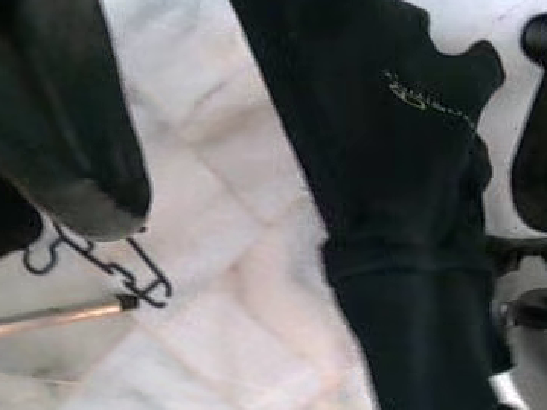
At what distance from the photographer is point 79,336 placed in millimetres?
960

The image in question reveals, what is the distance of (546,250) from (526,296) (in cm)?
32.9

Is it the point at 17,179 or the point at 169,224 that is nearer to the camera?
the point at 17,179

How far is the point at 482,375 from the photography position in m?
0.196

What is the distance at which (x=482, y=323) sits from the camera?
20.2 centimetres

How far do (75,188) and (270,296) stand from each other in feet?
2.812

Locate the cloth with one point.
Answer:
(396, 206)

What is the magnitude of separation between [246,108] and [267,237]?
18.9 centimetres

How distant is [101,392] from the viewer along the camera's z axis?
97.5 centimetres

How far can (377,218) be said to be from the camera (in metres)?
0.177

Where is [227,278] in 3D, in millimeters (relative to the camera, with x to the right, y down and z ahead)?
(-68, 111, 915)

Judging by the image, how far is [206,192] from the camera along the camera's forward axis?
897mm

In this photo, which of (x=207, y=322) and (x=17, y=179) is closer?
(x=17, y=179)

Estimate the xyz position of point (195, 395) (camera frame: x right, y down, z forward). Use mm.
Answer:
(-125, 307, 957)

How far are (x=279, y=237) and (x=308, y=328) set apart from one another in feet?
0.492

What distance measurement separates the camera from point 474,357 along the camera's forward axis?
19.2 centimetres

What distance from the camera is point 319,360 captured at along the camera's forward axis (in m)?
0.929
